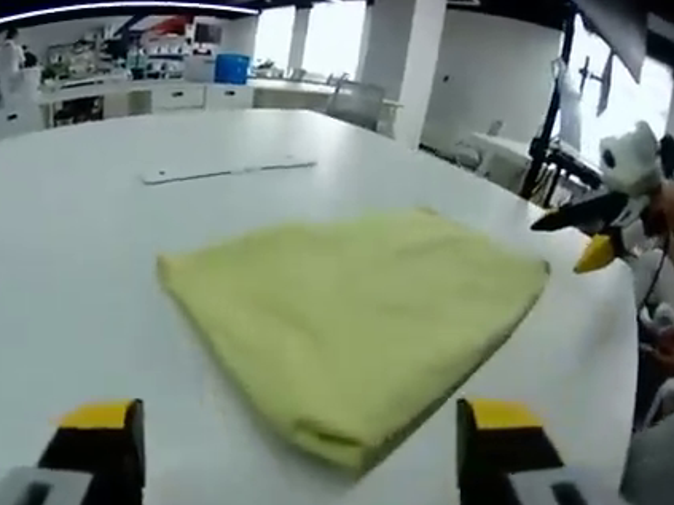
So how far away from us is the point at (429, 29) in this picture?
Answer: Roughly 383 cm from the viewpoint.
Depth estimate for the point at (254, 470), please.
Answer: Depth: 13 cm.
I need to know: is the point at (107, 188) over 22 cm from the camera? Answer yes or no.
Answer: Yes
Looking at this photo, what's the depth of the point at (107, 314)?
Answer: Roughly 19 cm.
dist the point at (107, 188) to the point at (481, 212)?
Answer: I get 58 cm.
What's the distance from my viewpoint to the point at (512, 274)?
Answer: 36 cm, roughly.
